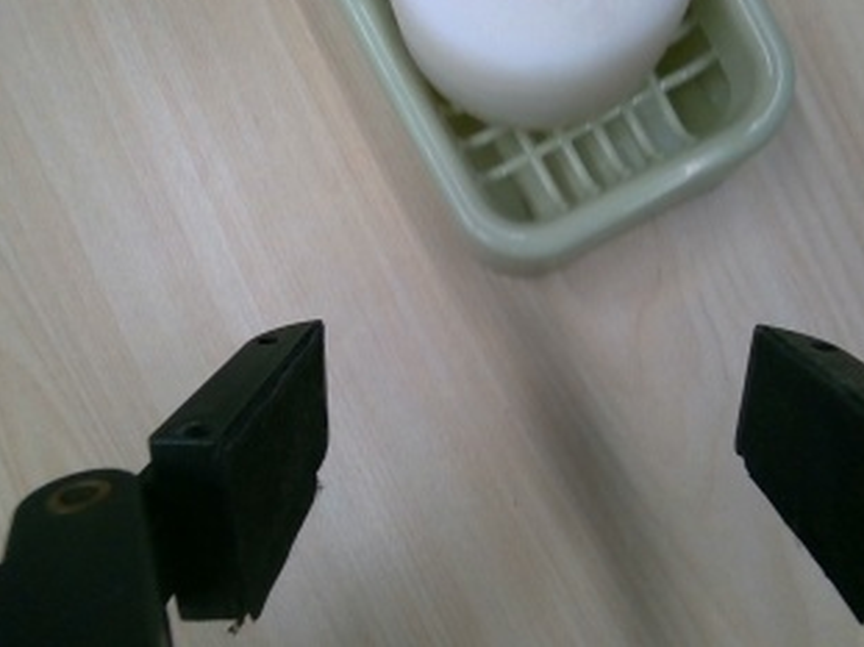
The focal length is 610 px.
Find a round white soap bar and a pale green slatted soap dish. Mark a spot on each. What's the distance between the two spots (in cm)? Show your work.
Round white soap bar: at (534, 51), depth ≈ 11.6 cm
Pale green slatted soap dish: at (545, 190), depth ≈ 15.4 cm
Difference in the image plane ≈ 2.0 cm
Depth difference = 15.4 - 11.6 = 3.8 cm
Distance = √(difference in the image plane² + depth difference²) = √(2.0² + 3.8²) = 4.3 cm
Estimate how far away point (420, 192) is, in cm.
17.0
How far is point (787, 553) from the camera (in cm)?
16.5
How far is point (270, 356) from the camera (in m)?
0.083
